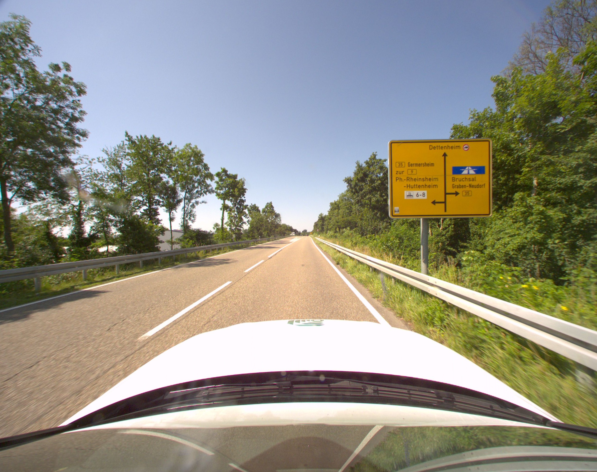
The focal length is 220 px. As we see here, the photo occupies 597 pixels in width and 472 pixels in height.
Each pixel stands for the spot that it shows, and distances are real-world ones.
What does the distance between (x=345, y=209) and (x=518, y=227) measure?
43056 millimetres

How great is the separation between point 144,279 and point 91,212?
41.0 ft

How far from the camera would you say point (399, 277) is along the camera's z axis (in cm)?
522

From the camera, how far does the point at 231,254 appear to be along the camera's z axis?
18129mm

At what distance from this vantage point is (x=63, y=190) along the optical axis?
1189 centimetres

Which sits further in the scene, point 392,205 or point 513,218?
point 513,218

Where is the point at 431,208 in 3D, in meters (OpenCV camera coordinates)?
(4.18, -0.82, 7.26)

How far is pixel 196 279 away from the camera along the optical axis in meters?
7.96

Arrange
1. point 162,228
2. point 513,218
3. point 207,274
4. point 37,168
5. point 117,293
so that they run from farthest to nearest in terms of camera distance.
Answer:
point 162,228 → point 37,168 → point 513,218 → point 207,274 → point 117,293

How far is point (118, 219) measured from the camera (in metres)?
19.1

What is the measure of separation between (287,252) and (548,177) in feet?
49.4

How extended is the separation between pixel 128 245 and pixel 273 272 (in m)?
12.5

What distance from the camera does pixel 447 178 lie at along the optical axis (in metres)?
7.25

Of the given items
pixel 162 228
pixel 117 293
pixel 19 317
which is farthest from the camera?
pixel 162 228

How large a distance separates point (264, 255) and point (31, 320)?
1274 centimetres

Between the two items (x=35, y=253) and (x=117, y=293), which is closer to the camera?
(x=117, y=293)

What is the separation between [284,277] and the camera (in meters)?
8.01

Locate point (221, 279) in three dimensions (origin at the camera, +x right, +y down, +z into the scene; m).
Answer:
(-2.87, 1.57, 7.93)

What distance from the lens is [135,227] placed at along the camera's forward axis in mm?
16400

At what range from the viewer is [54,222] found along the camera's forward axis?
60.1ft

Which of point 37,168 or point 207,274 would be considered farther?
point 37,168

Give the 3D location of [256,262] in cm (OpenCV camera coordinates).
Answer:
(-256, 151, 1232)

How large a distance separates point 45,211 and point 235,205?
1380 inches
